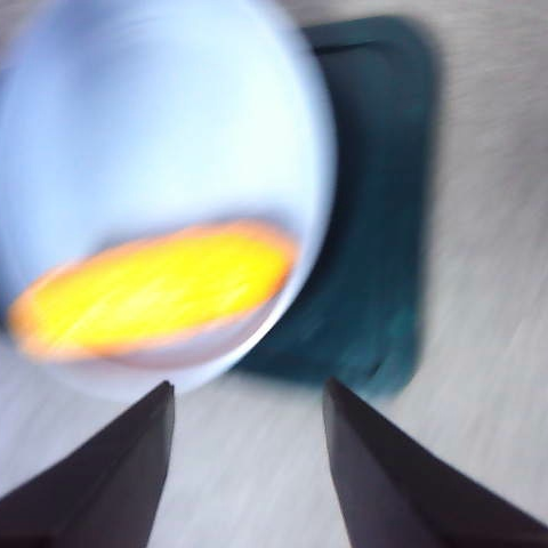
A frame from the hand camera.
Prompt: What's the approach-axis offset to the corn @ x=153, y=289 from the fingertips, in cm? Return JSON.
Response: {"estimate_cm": 9.5}

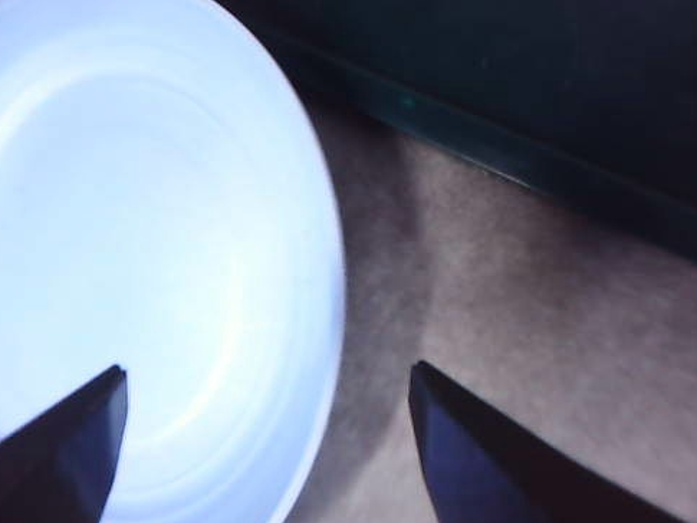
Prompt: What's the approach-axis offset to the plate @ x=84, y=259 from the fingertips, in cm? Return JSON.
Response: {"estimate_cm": 10.4}

